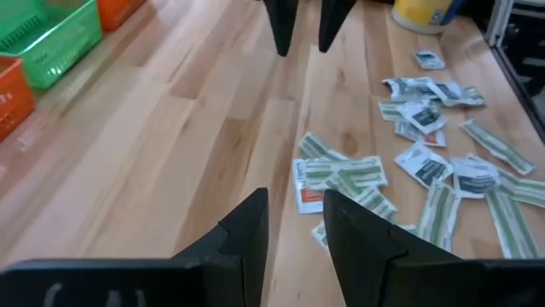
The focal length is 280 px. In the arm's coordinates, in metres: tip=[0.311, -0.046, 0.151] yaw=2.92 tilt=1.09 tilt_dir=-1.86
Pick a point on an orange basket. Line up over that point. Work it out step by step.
Orange basket: at (15, 94)
Where the gripper would land: (266, 303)
Gap right in the picture: about -0.271 m
Gap up in the picture: about 0.182 m
Picture right, in the arm's axes = (cos(yaw), sin(yaw)) = (cos(2.92), sin(2.92)) = (-0.976, 0.220)
Picture up, in the arm's axes = (-sin(yaw), cos(yaw)) = (-0.220, -0.976)
Move = gap right * picture right + gap up * picture up = -0.271 * (-0.976, 0.220) + 0.182 * (-0.220, -0.976) = (0.224, -0.237) m
Goal = tip + move = (0.311, -0.046) + (0.224, -0.237) = (0.535, -0.283) m
Distance to move = sqrt(0.224^2 + (-0.237)^2) = 0.326 m
Already lined up (within 0.02 m)? 0.326 >= 0.02, so no
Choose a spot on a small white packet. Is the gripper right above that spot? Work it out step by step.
Small white packet: at (422, 163)
Where the gripper would land: (266, 303)
Gap right in the picture: about 0.173 m
Gap up in the picture: about 0.142 m
Picture right, in the arm's axes = (cos(yaw), sin(yaw)) = (cos(2.92), sin(2.92)) = (-0.976, 0.220)
Picture up, in the arm's axes = (-sin(yaw), cos(yaw)) = (-0.220, -0.976)
Move = gap right * picture right + gap up * picture up = 0.173 * (-0.976, 0.220) + 0.142 * (-0.220, -0.976) = (-0.200, -0.101) m
Goal = tip + move = (0.311, -0.046) + (-0.200, -0.101) = (0.111, -0.147) m
Distance to move = sqrt((-0.200)^2 + (-0.101)^2) = 0.224 m
Lined up (within 0.02 m)? 0.224 >= 0.02, so no
